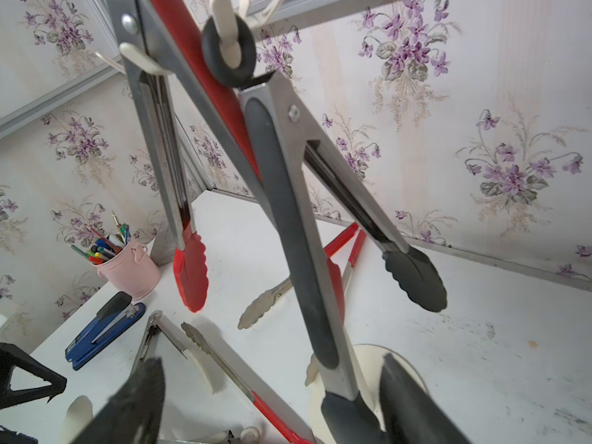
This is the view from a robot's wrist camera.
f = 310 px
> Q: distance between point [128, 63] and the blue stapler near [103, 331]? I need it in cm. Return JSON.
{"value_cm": 62.7}
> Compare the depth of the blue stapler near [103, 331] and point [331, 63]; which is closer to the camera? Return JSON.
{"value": "point [331, 63]"}
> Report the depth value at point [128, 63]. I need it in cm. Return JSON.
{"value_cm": 10.8}
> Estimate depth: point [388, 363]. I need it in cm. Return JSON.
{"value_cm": 9.7}
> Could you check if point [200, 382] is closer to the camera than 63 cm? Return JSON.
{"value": true}
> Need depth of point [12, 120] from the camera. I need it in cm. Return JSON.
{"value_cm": 55.6}
